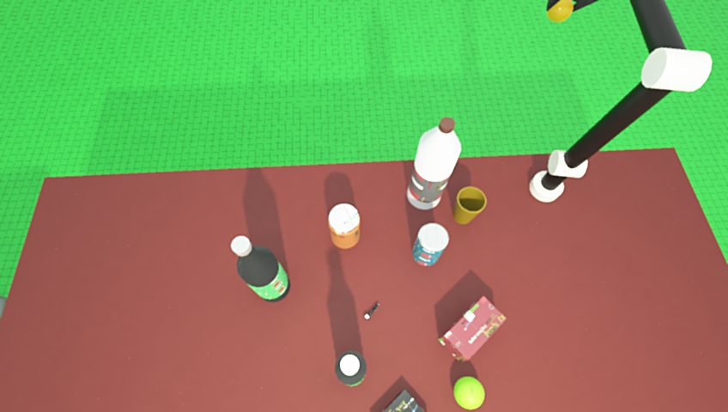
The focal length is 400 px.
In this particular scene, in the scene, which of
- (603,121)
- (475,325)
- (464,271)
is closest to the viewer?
(603,121)

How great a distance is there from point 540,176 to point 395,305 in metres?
0.508

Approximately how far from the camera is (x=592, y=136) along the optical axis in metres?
0.803

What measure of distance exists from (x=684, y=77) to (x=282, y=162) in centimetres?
159.3

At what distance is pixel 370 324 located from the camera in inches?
36.05

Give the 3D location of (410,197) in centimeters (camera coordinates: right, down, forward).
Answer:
(12.0, -2.1, 102.6)

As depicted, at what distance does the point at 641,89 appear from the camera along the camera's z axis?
66.0 centimetres

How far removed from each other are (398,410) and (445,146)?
0.548 meters

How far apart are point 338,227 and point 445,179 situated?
267 millimetres

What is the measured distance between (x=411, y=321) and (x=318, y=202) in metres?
0.377

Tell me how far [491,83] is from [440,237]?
155.7 centimetres

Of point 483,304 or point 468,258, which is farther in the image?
point 468,258

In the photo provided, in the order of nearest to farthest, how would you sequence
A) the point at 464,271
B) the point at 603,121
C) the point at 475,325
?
1. the point at 603,121
2. the point at 475,325
3. the point at 464,271

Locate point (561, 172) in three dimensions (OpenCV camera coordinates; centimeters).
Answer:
(46.0, -7.9, 93.1)

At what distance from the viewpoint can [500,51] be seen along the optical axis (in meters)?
2.251

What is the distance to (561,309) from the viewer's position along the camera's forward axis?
935mm

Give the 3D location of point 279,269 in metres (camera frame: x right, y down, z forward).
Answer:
(-0.173, 0.131, 0.817)

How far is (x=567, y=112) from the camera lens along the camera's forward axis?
2075mm

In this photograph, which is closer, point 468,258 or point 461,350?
point 461,350

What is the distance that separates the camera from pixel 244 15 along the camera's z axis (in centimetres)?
234.3

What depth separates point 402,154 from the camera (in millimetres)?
1958

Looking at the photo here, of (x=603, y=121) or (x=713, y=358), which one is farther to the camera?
(x=713, y=358)

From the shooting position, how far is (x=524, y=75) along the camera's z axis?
217.7 centimetres
